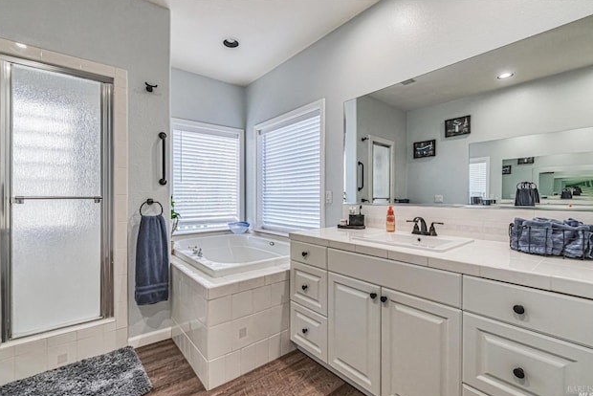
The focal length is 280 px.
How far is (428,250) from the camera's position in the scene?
1.35 metres

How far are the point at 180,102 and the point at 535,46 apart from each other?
321 cm

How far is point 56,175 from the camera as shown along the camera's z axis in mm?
1937

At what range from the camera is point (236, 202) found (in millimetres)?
3802

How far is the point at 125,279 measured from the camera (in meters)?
2.17

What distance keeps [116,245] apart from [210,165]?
170 cm

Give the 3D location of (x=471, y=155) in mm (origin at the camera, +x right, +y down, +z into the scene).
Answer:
(1088, -265, 1746)

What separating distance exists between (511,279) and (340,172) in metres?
1.61

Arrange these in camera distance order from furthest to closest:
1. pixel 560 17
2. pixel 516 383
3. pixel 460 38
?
pixel 460 38 → pixel 560 17 → pixel 516 383

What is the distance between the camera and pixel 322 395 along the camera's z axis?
1.65 m

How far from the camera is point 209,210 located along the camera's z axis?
3.58 m

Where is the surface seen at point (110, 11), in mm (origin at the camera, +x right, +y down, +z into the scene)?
(-1409, -1415, 2102)

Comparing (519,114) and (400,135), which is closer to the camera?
(519,114)

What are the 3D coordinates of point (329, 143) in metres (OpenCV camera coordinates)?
(0.31, -0.50, 2.60)

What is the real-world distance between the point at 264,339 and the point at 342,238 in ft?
3.01

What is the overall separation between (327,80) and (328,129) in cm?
46

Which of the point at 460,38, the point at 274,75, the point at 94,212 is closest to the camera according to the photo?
the point at 460,38

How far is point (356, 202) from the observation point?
2373 mm

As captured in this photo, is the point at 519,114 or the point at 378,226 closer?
the point at 519,114

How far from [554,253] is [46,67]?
310 cm

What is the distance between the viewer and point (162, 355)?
2088mm

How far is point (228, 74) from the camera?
342 centimetres

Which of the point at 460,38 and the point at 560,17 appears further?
the point at 460,38
